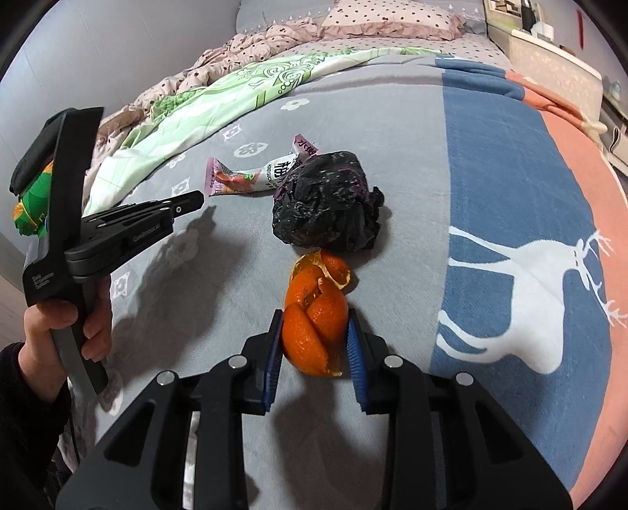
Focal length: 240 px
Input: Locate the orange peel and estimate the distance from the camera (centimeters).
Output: (x=316, y=317), 9.9 cm
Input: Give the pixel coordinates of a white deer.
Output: (x=522, y=275)
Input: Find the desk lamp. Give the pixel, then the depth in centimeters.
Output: no desk lamp visible
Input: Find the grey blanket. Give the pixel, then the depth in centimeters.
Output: (x=220, y=299), 16.6 cm
